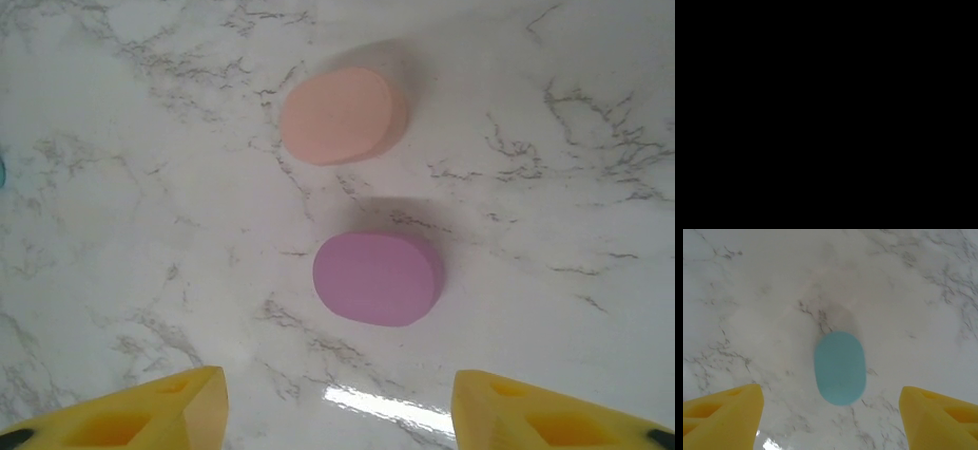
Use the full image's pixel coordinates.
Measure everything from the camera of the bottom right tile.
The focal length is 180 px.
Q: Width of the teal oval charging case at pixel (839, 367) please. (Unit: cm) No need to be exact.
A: 4 cm
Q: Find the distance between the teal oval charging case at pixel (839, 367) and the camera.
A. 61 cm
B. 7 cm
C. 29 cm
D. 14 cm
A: D
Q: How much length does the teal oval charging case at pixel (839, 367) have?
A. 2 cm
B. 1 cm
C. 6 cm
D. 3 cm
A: C
